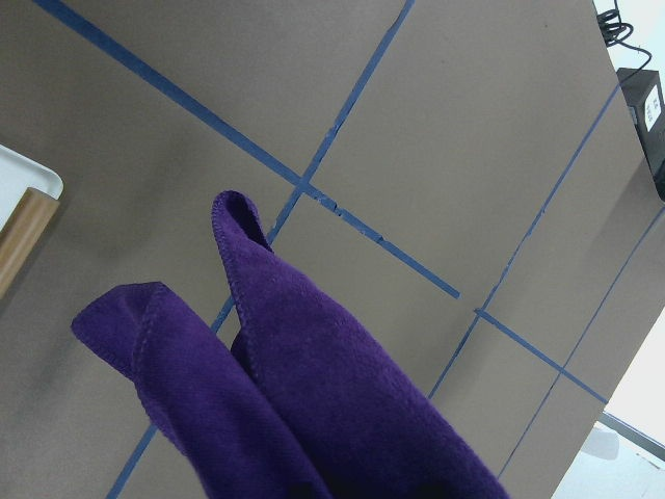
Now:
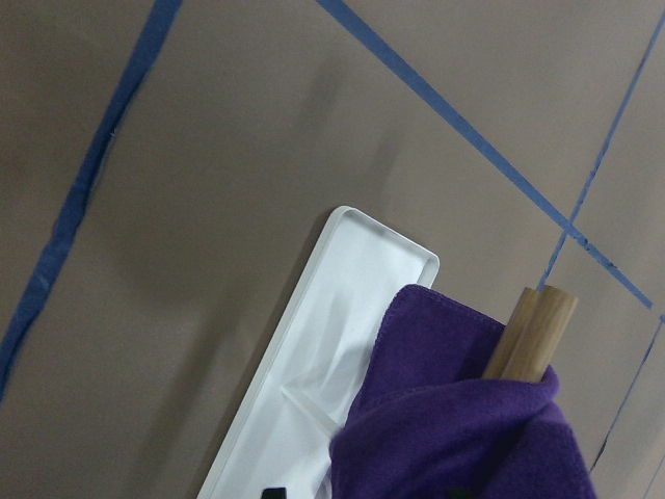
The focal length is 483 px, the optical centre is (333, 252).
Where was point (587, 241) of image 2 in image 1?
[337, 206]
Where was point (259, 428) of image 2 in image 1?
out of view
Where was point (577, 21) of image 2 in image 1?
out of view
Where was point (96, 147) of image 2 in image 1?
out of view
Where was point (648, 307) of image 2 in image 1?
[454, 296]
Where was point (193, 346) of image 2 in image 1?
out of view
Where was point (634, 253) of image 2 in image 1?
[419, 232]
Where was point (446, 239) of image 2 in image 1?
[89, 163]
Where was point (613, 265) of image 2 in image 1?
[386, 240]
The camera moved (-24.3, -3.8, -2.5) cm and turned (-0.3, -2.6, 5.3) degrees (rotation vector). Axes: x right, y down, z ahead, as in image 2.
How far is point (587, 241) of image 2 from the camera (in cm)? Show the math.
Match in image 1: (337, 206)
Lens distortion: small
Without the rotation = (337, 206) rotated by (0.3, 2.6, -5.3) degrees = (355, 202)
Shift in x = 355 - 587 = -232 px
Pixels from centre = 355 - 333 = 22 px
Depth = (focal length · move right - pixels from centre · move ahead) / shift = (483 · (-24.3) - 22 · (-2.5)) / (-232) = (-11736.9 - (-55)) / (-232) = -11681.9 / (-232) = 50.4 cm
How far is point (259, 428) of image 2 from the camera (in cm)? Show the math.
Match in image 1: out of view, so can't triangulate
Estimated depth ≈ 30.5 cm
